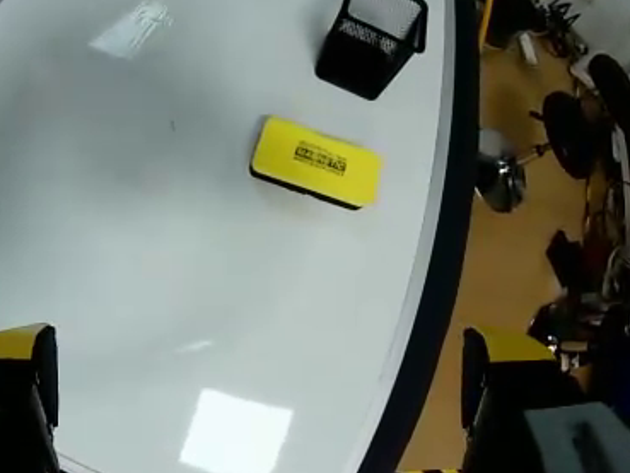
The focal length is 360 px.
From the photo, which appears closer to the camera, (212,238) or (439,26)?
(212,238)

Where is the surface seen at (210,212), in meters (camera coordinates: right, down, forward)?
(-0.087, -0.019, 0.293)

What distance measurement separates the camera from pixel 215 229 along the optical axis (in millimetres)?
292

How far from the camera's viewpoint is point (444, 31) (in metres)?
0.412

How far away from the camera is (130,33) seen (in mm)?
290

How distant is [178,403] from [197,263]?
0.402 ft

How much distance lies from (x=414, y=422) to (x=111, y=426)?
28.0cm

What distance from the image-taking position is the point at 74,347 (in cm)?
24.3

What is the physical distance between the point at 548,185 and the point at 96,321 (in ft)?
6.241

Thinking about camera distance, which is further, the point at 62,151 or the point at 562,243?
the point at 562,243

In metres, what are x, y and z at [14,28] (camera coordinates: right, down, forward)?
(-0.336, -0.225, 0.247)

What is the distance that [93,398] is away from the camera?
241 mm

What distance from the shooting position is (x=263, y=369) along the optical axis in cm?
28.8

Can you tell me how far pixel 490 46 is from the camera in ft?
5.259

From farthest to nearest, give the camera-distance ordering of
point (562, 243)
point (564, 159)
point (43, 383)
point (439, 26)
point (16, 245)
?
point (562, 243)
point (564, 159)
point (439, 26)
point (16, 245)
point (43, 383)

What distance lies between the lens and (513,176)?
4.558 feet

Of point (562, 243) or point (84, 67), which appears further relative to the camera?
point (562, 243)

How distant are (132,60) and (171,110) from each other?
73 mm

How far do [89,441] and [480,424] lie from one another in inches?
12.16

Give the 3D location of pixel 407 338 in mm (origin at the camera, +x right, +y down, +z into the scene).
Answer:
(89, 99, 329)

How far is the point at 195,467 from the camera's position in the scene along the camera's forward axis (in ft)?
0.844

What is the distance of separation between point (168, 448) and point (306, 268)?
0.661 ft

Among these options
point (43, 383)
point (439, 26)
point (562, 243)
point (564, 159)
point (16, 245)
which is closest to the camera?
point (43, 383)
